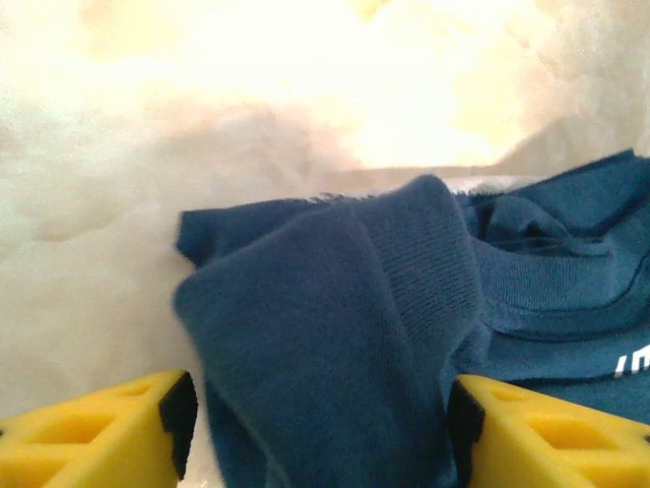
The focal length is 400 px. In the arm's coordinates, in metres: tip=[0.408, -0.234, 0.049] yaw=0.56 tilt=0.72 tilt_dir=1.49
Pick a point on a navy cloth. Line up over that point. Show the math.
Navy cloth: pixel (335, 314)
Going straight down, the gripper lands at: (321, 393)
Error right in the image ~ -0.006 m (measured in the arm's xy plane; from this camera angle, the point appears right of the landing spot)
Error up in the image ~ 0.019 m
Image right, in the arm's axes = (cos(yaw), sin(yaw)) = (cos(0.56), sin(0.56)) = (0.847, 0.531)
Image up, in the arm's axes = (-sin(yaw), cos(yaw)) = (-0.531, 0.847)
Move = error right * image right + error up * image up = -0.006 * (0.847, 0.531) + 0.019 * (-0.531, 0.847) = (-0.015, 0.013) m
Goal = tip + move = (0.408, -0.234) + (-0.015, 0.013) = (0.393, -0.221) m
Length of the move = sqrt((-0.015)**2 + 0.013**2) = 0.01985 m
Already lined up (within 0.02 m)? 0.01985 < 0.02, so yes
